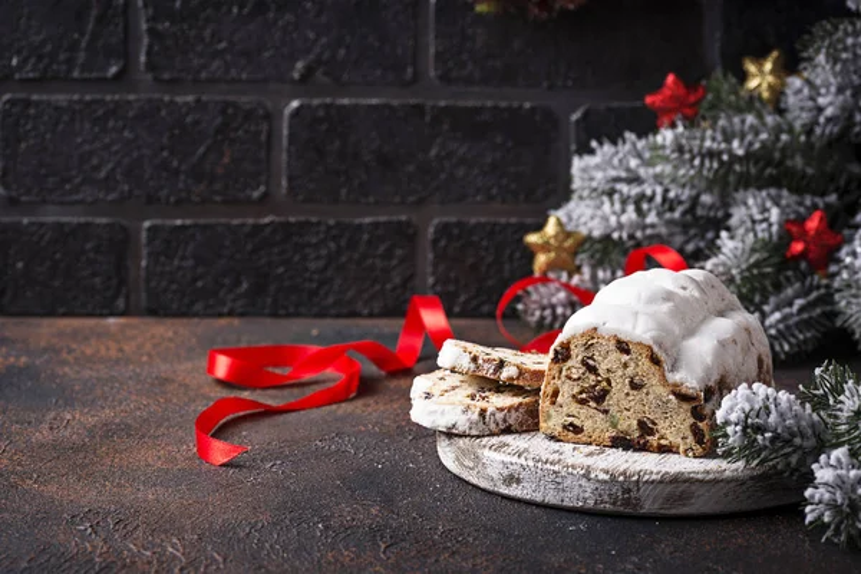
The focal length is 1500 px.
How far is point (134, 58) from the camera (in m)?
1.440
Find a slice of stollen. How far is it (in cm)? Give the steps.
Pixel: (472, 405)
Endpoints: (411, 398), (537, 412)
Size in the image = √((537 − 411)² + (412 − 398)²) = 127 px
Physical size ≈ 7.9 cm
Distance = focal length × physical size / size in the image = 1500 × 7.9 / 127 = 93.3 cm
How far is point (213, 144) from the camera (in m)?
1.448
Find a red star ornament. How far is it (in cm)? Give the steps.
Pixel: (812, 240)
Endpoints: (801, 221), (827, 266)
Size in the image = √((827 − 801)² + (266 − 221)²) = 52 px
Physical size ≈ 4.2 cm
Distance = focal length × physical size / size in the image = 1500 × 4.2 / 52 = 121.2 cm
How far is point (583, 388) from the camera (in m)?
0.918
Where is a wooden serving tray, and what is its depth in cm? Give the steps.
Pixel: (612, 478)
Endpoints: (439, 455), (801, 498)
Size in the image = √((801 − 439)² + (498 − 455)²) = 365 px
Physical size ≈ 21.2 cm
Distance = focal length × physical size / size in the image = 1500 × 21.2 / 365 = 87.1 cm
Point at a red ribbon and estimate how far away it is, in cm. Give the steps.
Pixel: (349, 366)
Endpoints: (198, 418), (676, 254)
Size in the image = √((676 − 198)² + (418 − 254)²) = 505 px
Physical size ≈ 39.5 cm
Distance = focal length × physical size / size in the image = 1500 × 39.5 / 505 = 117.3 cm
